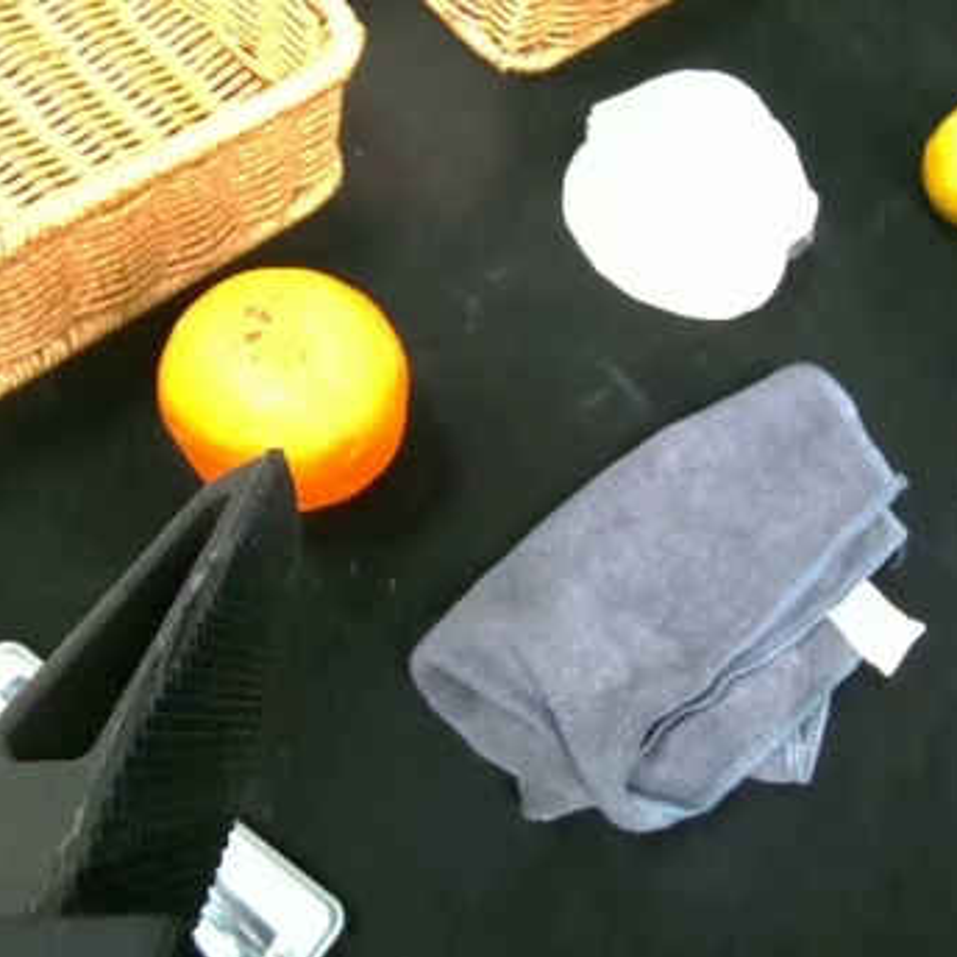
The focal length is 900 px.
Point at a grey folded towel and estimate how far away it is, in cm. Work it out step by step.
Position in the image: (674, 627)
Edges: (585, 488), (817, 758)
Size in the image = √((817 - 585)² + (758 - 488)²) = 356 px
Actual size ≈ 11.9 cm
Distance = focal length × actual size / size in the image = 900 × 11.9 / 356 = 30.1 cm
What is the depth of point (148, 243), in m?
0.284
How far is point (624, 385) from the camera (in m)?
0.348
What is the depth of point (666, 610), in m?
0.296
